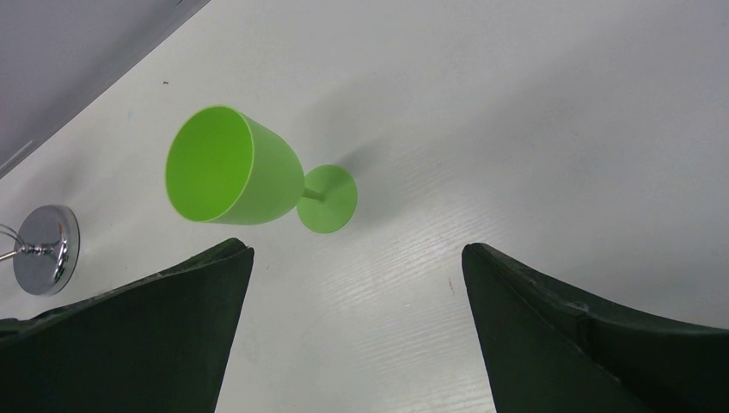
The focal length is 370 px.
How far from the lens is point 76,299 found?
1.846ft

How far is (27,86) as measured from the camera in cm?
59.2

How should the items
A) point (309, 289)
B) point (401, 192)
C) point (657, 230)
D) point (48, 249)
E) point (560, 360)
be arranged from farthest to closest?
point (48, 249), point (309, 289), point (401, 192), point (657, 230), point (560, 360)

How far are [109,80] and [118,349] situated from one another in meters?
0.69

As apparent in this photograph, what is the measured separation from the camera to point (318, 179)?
16.17 inches

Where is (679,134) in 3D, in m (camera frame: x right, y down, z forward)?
(0.245, -0.054, 0.283)

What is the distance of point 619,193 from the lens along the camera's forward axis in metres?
0.29

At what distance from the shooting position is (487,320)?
12.4 centimetres

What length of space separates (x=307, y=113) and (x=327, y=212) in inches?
4.82

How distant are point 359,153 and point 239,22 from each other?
0.892 ft

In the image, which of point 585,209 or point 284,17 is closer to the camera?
point 585,209

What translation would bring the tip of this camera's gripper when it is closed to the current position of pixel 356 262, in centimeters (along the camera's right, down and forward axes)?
(-0.3, 4.1, 23.1)

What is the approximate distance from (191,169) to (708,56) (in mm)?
406

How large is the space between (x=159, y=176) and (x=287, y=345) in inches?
12.08

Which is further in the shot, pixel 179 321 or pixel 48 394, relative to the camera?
pixel 179 321

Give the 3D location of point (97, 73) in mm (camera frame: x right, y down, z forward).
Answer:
(-439, -218, 609)

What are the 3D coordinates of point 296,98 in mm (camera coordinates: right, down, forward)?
(-78, -126, 441)

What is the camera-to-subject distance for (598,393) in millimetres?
67

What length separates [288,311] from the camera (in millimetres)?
405

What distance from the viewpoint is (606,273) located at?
290 mm

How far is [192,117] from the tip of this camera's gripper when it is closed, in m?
0.19

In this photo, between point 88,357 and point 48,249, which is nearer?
point 88,357

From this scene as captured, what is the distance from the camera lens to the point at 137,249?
0.52 metres

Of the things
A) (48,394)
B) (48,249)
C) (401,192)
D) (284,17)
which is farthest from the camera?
(48,249)

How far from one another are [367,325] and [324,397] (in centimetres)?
8.8

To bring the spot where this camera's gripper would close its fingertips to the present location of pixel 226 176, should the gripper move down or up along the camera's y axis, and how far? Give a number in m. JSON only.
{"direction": "up", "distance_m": 0.041}

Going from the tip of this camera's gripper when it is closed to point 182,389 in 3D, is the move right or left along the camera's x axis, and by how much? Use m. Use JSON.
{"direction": "left", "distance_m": 0.043}
